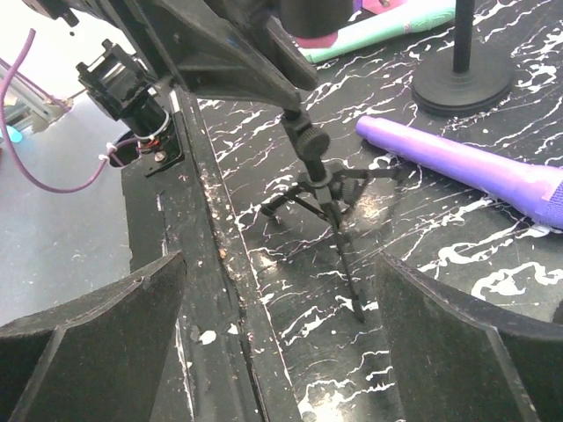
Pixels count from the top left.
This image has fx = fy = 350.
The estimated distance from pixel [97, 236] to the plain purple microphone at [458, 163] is 18.8 inches.
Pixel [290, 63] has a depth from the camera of 7.8 inches.
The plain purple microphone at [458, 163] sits 12.6 inches from the camera.
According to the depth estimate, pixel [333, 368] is 11.7 inches from the camera.
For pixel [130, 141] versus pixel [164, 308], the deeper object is pixel [130, 141].
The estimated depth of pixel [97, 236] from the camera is 19.7 inches.
